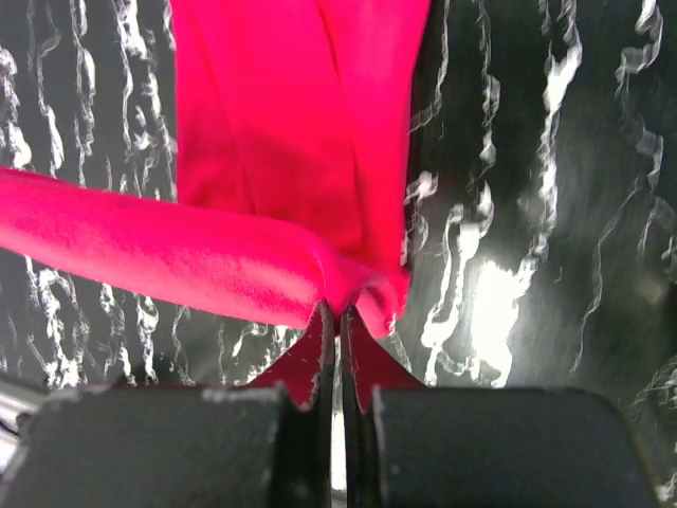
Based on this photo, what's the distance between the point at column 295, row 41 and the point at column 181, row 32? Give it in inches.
3.8 in
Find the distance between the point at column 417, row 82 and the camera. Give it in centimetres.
26.7 cm
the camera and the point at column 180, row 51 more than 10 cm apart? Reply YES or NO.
YES
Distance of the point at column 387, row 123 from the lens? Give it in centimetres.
27.1 cm
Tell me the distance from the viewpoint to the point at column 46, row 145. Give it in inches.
15.7 in
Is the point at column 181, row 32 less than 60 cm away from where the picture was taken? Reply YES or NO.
YES
